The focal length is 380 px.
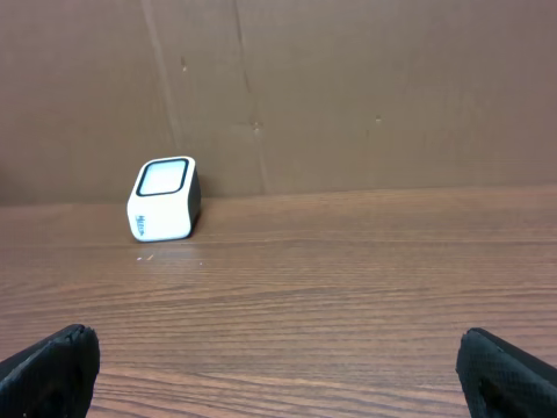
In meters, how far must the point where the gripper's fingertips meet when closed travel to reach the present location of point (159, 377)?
0.277

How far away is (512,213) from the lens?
0.499m

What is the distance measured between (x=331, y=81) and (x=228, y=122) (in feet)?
0.584

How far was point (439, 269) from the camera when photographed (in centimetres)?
41.2

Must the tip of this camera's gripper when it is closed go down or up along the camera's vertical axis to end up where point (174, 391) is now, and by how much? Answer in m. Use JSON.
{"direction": "down", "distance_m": 0.117}

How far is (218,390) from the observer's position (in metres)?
0.307

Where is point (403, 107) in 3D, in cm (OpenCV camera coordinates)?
(18.3, -14.9, 55.0)

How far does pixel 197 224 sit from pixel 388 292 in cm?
31.8

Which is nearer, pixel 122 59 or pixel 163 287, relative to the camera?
pixel 163 287

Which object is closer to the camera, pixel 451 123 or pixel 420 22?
pixel 420 22

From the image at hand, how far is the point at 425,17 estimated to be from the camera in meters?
0.494

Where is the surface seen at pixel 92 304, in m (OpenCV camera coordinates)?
(-0.216, 0.111, 0.435)

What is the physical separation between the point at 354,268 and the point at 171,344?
0.213 metres

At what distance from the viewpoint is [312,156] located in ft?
2.009

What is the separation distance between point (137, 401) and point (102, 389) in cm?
3.8

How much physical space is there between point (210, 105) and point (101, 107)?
0.203 m

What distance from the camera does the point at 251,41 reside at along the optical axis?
551mm

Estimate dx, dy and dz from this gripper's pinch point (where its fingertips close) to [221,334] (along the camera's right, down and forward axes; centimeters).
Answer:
(-5.6, 8.8, 27.0)

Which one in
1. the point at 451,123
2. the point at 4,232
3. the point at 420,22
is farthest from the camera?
the point at 4,232

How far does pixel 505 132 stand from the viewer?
538 millimetres

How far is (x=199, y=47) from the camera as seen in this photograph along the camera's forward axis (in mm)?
570

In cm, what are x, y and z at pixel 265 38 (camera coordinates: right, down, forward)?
(-1.9, -24.8, 54.6)

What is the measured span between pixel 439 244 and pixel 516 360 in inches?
16.19

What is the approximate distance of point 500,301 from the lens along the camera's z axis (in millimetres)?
356

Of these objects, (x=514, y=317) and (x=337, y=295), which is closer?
(x=514, y=317)

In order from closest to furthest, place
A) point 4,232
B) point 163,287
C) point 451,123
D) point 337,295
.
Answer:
point 337,295 < point 163,287 < point 451,123 < point 4,232

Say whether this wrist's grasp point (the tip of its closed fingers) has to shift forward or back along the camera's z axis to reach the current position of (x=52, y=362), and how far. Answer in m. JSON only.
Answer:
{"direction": "back", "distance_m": 0.017}
